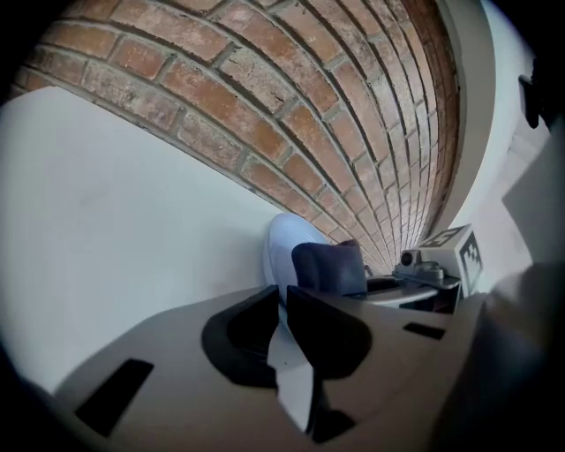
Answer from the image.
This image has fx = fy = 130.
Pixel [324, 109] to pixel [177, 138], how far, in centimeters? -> About 24.7 cm, straight-line.
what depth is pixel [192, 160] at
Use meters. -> 0.185 m, roughly.
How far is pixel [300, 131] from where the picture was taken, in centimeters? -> Looks like 20.3 cm.
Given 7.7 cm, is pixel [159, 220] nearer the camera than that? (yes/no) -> No.
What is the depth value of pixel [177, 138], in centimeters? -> Approximately 15.8 cm.
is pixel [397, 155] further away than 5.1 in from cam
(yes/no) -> Yes.
